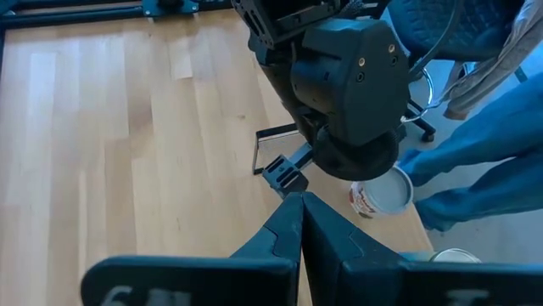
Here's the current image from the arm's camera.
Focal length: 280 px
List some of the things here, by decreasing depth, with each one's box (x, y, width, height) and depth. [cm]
- gray jacket: [433, 0, 110, 118], 117.5 cm
- black office chair: [388, 0, 135, 142], 96.2 cm
- metal can: [349, 166, 64, 52], 34.7 cm

